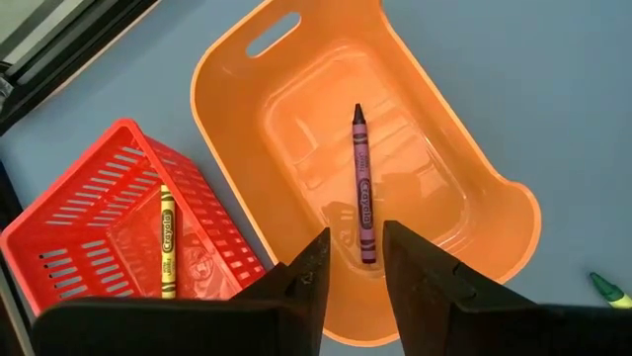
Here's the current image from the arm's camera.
depth gap the spot at <88, 119> vs the spot at <363, 172> - 0.06 metres.
farther from viewpoint the spot at <533, 81> vs the spot at <179, 264> - The spot at <179, 264>.
the spot at <360, 26> camera range - 0.17 metres.
